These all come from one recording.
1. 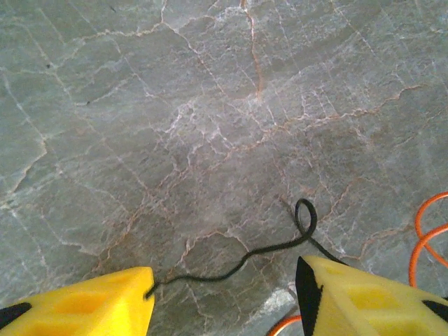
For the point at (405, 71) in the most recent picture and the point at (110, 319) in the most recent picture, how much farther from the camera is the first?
My estimate is 6.1 centimeters.

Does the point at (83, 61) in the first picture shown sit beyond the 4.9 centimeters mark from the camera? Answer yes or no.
yes

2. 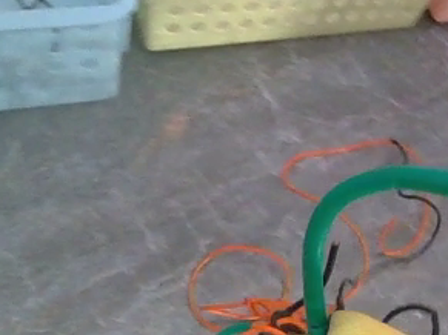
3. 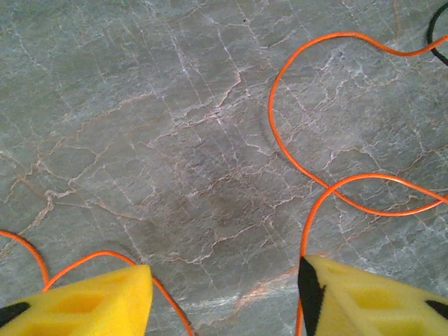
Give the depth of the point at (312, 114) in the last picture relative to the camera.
It's roughly 13.0 centimeters from the lens.

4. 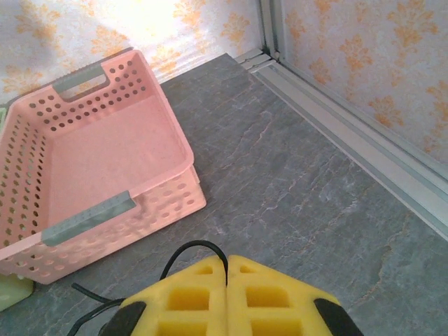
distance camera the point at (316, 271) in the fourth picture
It's about 24.1 centimeters away.

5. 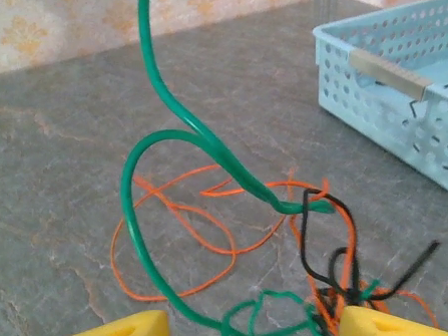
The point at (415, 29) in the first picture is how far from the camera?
12.4 centimeters or so.

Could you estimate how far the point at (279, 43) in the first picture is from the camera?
Close to 10.8 centimeters.

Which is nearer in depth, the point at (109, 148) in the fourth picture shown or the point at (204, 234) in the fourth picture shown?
The point at (204, 234) in the fourth picture shown is in front.

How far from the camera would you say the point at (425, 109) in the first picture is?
The depth is 12.5 centimeters.

